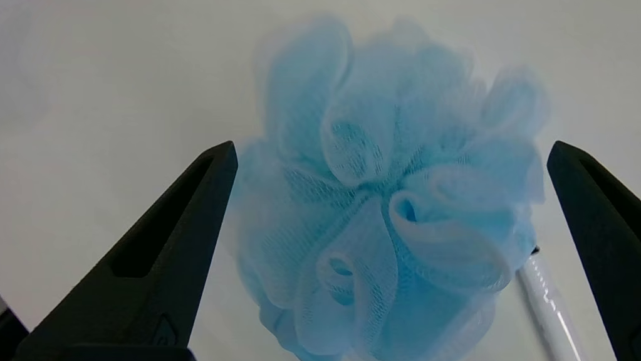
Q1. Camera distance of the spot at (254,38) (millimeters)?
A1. It's roughly 245mm from the lens.

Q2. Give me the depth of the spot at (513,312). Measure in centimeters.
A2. The spot at (513,312) sits about 23.3cm away.

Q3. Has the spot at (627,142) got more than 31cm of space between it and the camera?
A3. No

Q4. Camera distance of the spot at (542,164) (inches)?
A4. It's 9.0in away.

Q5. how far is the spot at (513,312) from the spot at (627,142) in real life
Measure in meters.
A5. Just about 0.123m.

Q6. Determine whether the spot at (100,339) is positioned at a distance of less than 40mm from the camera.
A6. No

